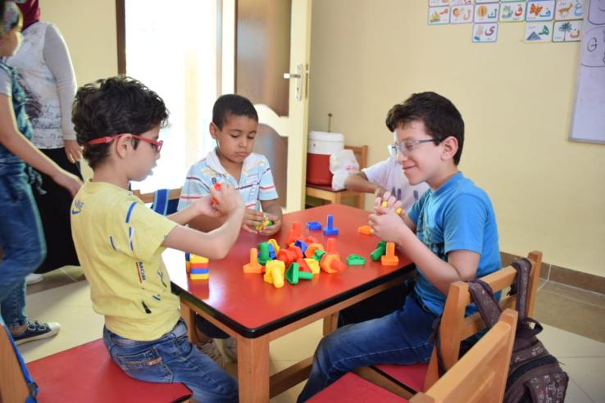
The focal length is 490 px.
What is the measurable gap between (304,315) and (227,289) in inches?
8.7

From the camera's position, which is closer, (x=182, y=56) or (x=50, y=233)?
(x=50, y=233)

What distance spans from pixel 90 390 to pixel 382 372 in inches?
29.5

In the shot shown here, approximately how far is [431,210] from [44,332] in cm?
190

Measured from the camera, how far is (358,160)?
410 cm

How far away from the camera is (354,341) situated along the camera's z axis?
1396 millimetres

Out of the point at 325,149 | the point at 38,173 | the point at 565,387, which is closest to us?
the point at 565,387

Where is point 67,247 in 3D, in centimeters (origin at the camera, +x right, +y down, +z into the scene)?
(-141, 28, 294)

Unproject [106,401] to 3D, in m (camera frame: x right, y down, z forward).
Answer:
(-0.45, 0.46, 1.11)

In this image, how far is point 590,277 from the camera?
3062mm

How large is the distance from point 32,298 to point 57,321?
1.16ft

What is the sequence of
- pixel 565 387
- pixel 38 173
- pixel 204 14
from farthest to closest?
pixel 204 14, pixel 38 173, pixel 565 387

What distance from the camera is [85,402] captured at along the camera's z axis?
3.63 ft

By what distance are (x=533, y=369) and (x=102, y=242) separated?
1018 mm

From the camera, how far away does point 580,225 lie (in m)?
3.07

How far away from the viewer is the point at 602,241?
3.01 metres

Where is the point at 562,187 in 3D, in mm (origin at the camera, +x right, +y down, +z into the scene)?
(1651, -86, 3102)

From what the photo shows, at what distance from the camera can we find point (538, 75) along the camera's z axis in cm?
312

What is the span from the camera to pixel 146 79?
5695mm

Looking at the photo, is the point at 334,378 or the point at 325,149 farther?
the point at 325,149

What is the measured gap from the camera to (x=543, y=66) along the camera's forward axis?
3.09 m

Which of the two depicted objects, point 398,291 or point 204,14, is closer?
point 398,291

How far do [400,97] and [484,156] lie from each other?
0.82 metres
